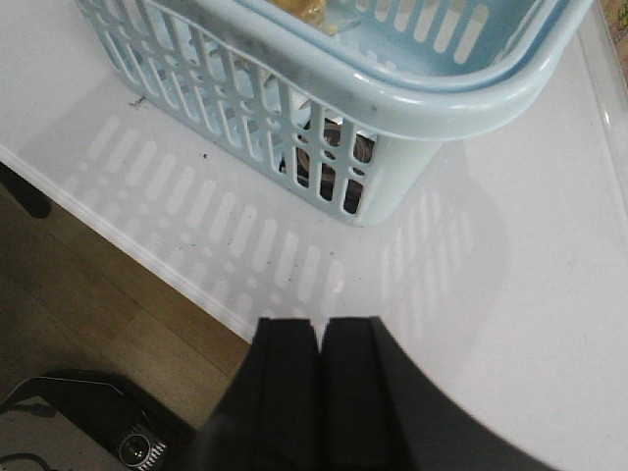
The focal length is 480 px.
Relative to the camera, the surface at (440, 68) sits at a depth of 0.414 m.
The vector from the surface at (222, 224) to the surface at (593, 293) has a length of 0.274 m.
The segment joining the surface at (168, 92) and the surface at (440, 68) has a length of 0.225 m.
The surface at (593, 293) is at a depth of 0.352 m.
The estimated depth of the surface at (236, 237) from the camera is 0.354 m.
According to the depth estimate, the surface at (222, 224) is 0.358 m from the camera.
